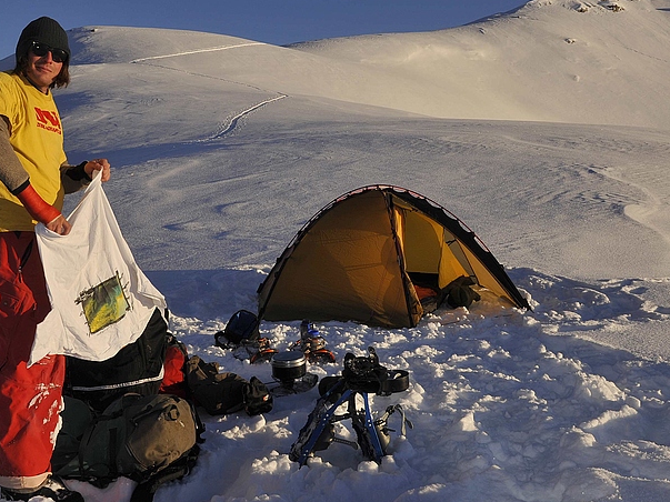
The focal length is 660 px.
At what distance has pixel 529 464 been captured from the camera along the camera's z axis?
10.6 feet

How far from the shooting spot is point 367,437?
325 centimetres

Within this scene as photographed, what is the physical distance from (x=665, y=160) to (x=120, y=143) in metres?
9.99

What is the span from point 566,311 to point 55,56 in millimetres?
4665

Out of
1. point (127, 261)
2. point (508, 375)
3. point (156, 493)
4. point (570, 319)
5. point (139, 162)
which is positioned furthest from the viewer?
point (139, 162)

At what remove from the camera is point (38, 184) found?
9.88 ft

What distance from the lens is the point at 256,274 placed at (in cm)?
670

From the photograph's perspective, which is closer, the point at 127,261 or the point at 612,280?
the point at 127,261

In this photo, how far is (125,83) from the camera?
65.1 feet

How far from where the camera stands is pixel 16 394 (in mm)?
2863

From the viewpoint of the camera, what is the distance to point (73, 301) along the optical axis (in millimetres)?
3102

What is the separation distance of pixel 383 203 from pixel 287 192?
144 inches

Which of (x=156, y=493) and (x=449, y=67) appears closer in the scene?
(x=156, y=493)

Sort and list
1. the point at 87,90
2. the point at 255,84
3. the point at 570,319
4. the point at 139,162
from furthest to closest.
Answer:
the point at 255,84 > the point at 87,90 > the point at 139,162 > the point at 570,319

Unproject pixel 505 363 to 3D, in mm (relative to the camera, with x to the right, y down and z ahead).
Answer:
(1161, 770, 4774)

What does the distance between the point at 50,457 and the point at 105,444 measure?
0.27 meters

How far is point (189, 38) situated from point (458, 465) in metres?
32.7

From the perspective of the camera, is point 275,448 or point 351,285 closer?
point 275,448

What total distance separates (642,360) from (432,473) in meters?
2.20

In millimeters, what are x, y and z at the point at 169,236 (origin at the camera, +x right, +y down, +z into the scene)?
(-2048, -187, 8038)

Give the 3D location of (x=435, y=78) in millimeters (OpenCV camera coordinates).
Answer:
(5716, -10010, 38404)

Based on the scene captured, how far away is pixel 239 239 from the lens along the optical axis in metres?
7.80

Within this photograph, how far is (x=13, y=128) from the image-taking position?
285 cm
